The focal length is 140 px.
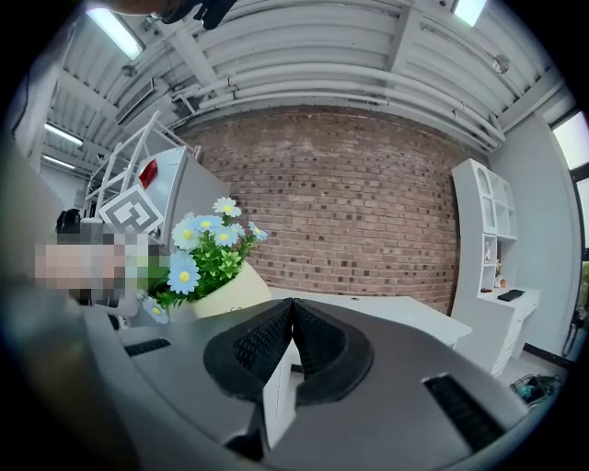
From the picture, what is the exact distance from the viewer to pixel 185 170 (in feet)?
1.93

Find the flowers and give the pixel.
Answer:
(203,254)

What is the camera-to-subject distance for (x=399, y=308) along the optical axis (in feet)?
2.20

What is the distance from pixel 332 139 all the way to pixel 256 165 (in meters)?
0.72

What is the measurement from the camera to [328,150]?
3.519ft

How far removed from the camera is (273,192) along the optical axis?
109.8cm

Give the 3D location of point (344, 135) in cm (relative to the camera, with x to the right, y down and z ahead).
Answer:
(44.3, -87.9, 106.6)

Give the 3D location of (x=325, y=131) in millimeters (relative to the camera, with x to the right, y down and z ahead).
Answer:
(274, -935, 1093)

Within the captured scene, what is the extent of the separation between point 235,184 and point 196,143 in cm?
93.0

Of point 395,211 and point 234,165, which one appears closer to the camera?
point 395,211

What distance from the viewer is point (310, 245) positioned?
1.03 m

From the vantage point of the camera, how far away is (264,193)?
1.11m

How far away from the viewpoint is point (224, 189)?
997 mm

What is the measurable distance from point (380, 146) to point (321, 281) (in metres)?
1.27

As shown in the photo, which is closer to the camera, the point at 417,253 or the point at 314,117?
the point at 417,253

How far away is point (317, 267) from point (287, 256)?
9.22 inches

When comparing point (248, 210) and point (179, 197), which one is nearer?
point (179, 197)

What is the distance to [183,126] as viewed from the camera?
54.40 inches
